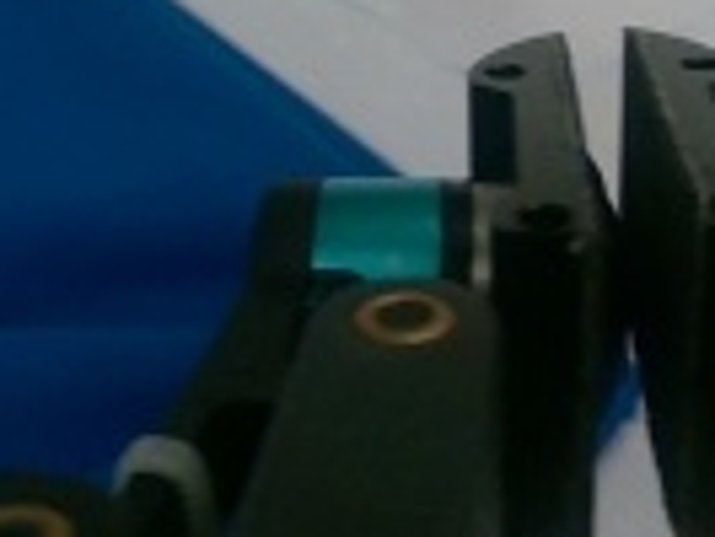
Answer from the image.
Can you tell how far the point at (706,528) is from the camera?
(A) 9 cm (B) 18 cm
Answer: A
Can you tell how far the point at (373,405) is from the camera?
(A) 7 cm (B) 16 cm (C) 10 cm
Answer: A
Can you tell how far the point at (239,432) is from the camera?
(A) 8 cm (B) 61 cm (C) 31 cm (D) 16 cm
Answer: A
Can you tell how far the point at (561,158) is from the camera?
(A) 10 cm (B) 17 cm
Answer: A
